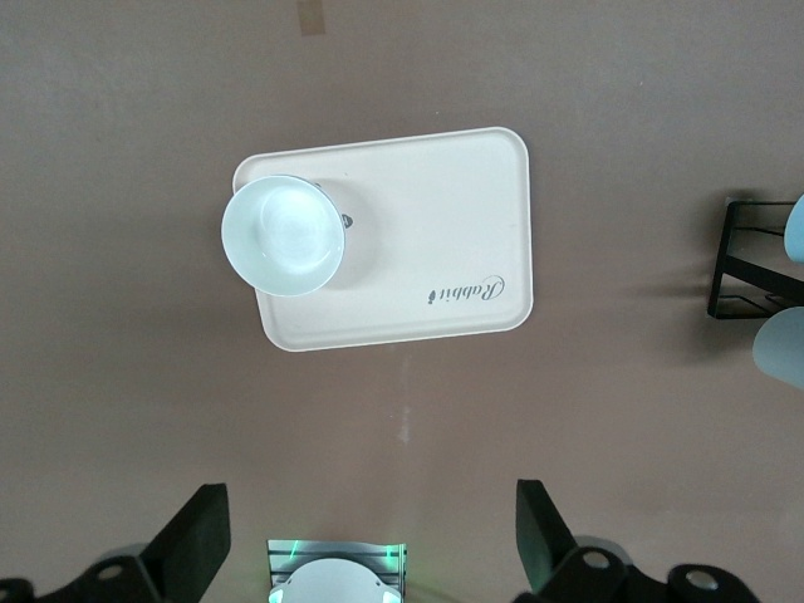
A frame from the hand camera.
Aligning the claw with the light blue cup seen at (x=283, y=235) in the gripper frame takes 0.12 m left and 0.11 m up.
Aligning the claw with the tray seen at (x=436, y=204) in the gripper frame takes 0.04 m right and 0.14 m up.
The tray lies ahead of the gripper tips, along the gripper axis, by 0.37 m.
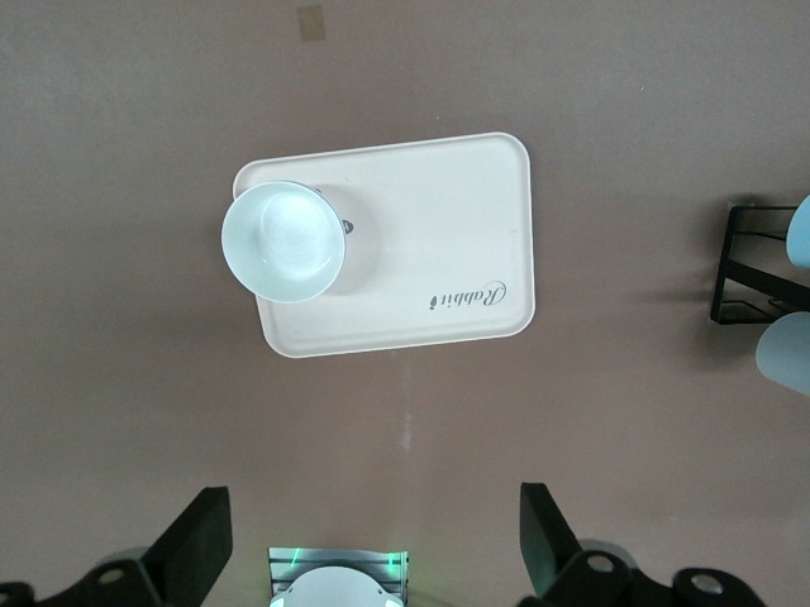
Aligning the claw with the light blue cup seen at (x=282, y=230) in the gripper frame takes 0.12 m left and 0.11 m up.
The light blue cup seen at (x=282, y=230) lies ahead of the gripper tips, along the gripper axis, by 0.36 m.
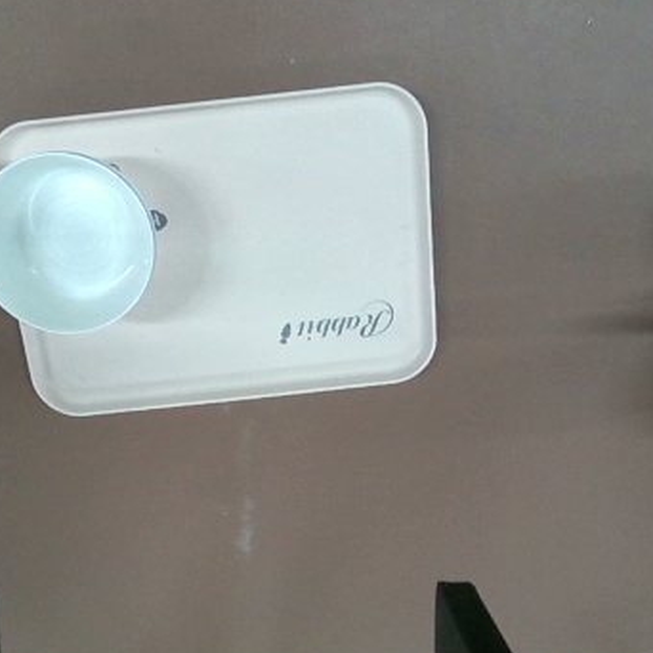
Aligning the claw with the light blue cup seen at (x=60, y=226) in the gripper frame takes 0.14 m left and 0.10 m up.
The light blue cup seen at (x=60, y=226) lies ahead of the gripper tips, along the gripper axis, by 0.36 m.
